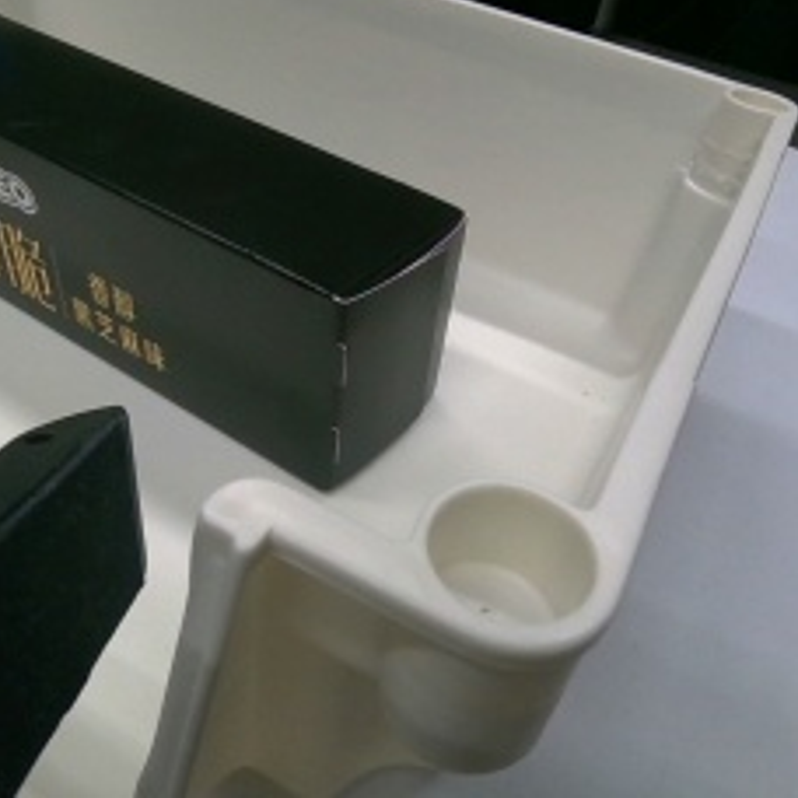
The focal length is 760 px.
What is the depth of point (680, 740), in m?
0.15
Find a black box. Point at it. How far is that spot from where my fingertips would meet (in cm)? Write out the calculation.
Where the fingertips would meet: at (485, 422), depth ≈ 11.2 cm
Black box: at (120, 222), depth ≈ 16.1 cm
Forward = object depth - fingertip depth = 16.1 - 11.2 = 4.9 cm
Right of the fingertips ≈ -7.3 cm
Down from the fingertips ≈ -3.9 cm
Distance = sqrt(forward^2 + right^2 + down^2) = sqrt(4.9^2 + (-7.3)^2 + (-3.9)^2) = 9.6 cm
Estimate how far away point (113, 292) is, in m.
0.18
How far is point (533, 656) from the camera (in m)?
0.06
